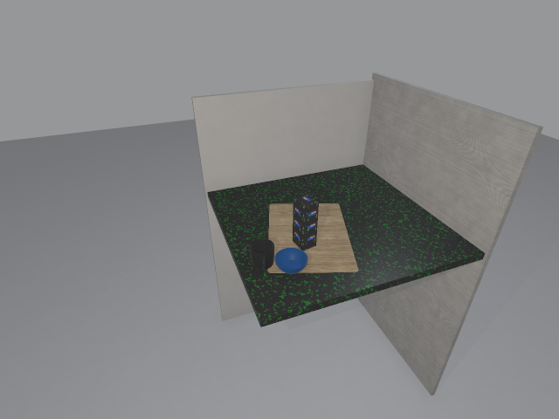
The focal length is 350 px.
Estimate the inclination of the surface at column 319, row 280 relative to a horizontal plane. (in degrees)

0 deg

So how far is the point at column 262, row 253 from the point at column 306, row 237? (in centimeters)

18.5 cm

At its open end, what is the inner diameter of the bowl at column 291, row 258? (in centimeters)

10.7 cm

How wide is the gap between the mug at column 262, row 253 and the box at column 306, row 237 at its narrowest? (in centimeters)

11.1 cm

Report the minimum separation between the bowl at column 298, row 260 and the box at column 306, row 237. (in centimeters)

4.2 cm

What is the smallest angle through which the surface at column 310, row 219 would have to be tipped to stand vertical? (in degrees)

0 deg

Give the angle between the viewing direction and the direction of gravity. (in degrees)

58 deg

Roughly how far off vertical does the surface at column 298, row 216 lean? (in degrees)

0 deg

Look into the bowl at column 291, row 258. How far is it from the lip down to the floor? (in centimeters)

3.8 cm

